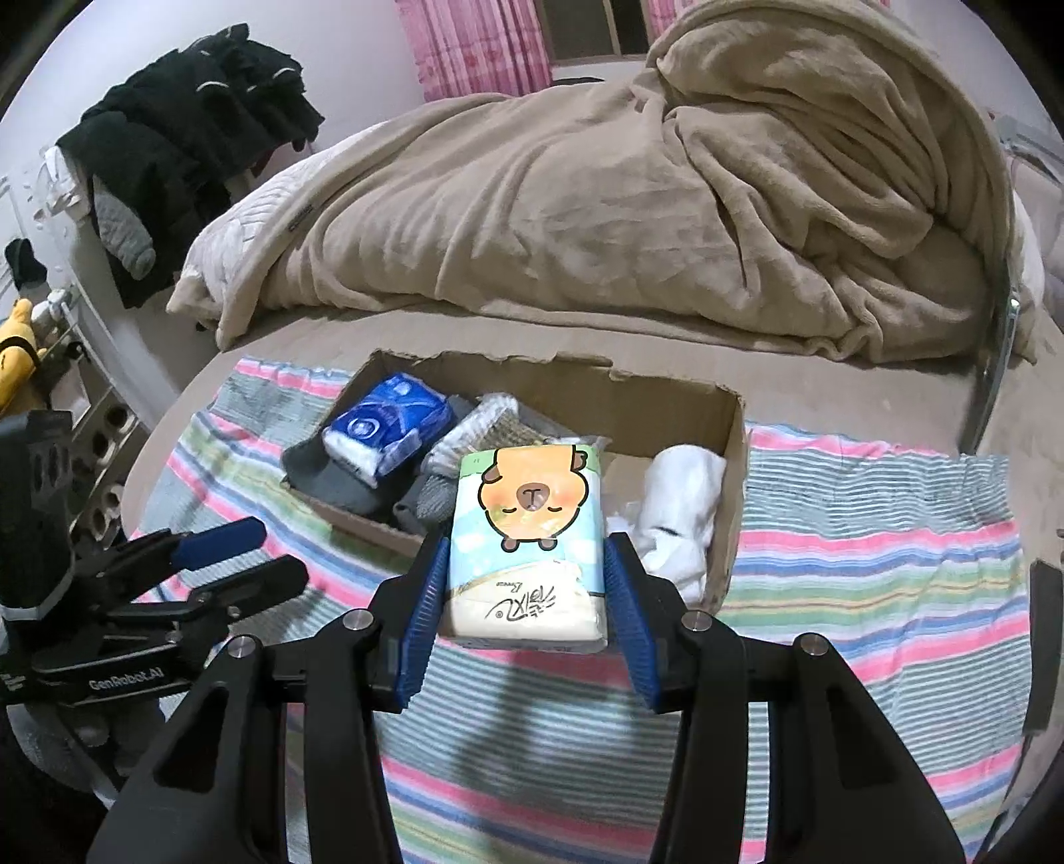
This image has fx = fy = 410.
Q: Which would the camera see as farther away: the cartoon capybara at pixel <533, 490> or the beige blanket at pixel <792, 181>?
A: The beige blanket.
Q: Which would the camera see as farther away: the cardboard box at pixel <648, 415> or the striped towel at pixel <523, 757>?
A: The cardboard box.
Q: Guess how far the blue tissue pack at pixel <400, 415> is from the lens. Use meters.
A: 0.246m.
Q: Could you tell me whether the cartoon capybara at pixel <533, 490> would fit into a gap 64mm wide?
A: Yes.
